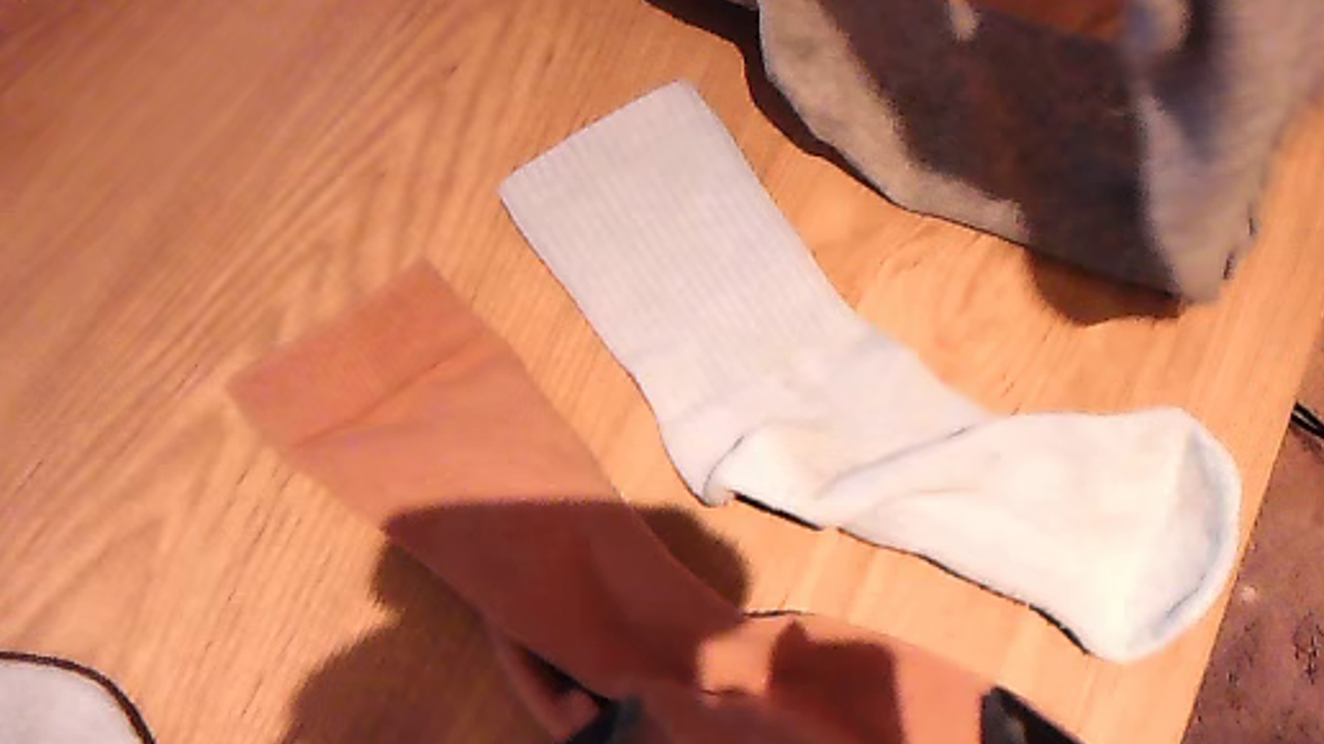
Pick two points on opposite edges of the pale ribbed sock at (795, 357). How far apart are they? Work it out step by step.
Real size ~ 23.3 cm
Endpoints: (516, 174), (1193, 620)
Size in the image = sqrt((1193 - 516)**2 + (620 - 174)**2) = 811 px
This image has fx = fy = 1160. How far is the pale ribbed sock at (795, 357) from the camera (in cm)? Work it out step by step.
Depth = focal length * real size / size in the image = 1160 * 23.3 / 811 = 33.3 cm
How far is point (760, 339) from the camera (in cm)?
34.2
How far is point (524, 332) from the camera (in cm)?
34.8
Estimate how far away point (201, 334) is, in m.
0.346
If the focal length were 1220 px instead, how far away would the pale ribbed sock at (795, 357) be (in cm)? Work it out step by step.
Depth = focal length * real size / size in the image = 1220 * 23.3 / 811 = 35.1 cm
